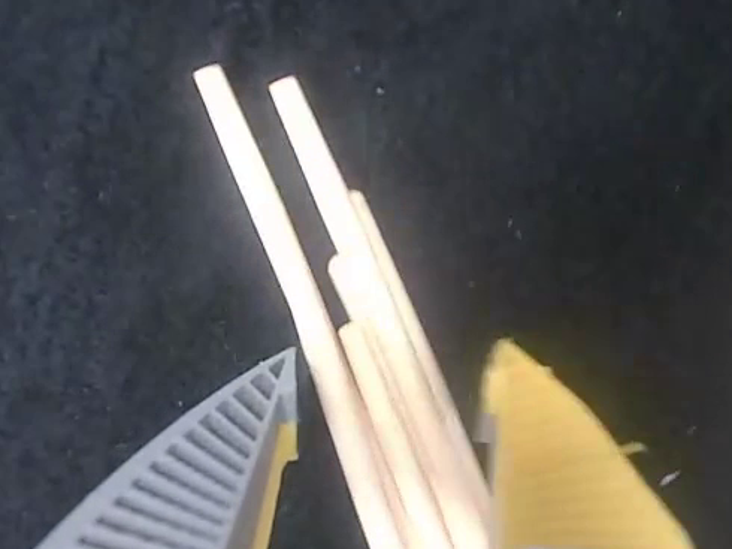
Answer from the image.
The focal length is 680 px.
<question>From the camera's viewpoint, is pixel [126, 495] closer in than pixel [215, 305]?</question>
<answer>yes</answer>
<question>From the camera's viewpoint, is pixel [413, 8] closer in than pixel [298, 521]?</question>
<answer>yes</answer>
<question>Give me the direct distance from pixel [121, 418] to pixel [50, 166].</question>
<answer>Looks like 48mm.</answer>
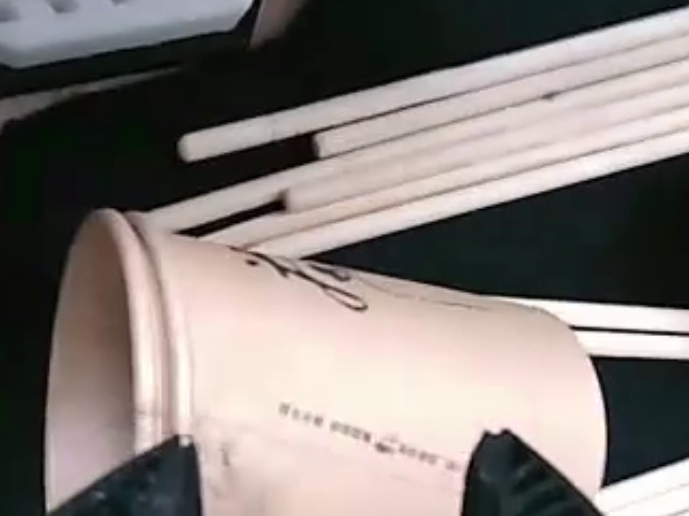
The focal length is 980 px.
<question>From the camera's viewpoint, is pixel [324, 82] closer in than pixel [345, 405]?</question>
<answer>no</answer>
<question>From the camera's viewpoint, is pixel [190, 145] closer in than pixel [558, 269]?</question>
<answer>yes</answer>
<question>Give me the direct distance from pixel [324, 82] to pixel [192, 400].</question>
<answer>Looks like 101mm.</answer>
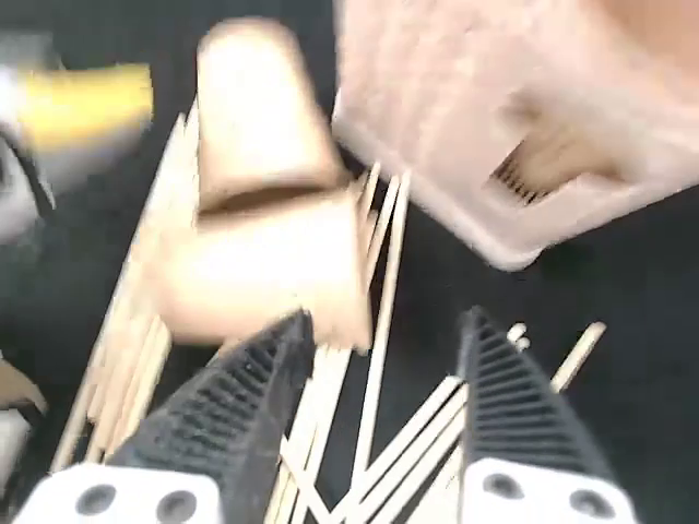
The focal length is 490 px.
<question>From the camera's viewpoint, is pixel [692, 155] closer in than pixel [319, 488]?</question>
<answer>yes</answer>
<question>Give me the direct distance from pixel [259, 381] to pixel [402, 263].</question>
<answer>Looks like 179mm.</answer>
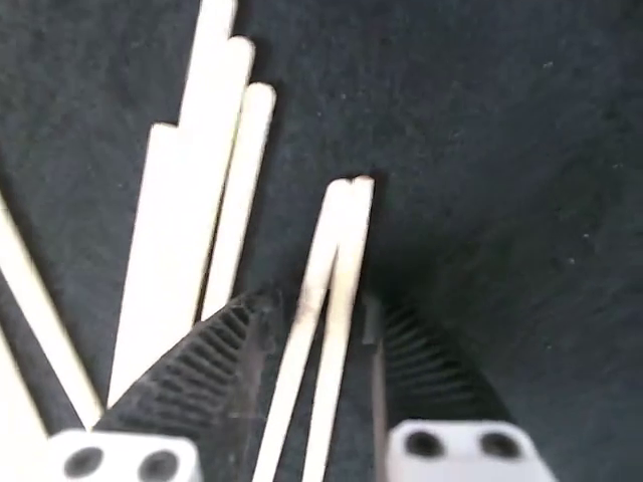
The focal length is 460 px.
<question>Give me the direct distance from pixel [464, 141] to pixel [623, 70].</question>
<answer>Looks like 36mm.</answer>
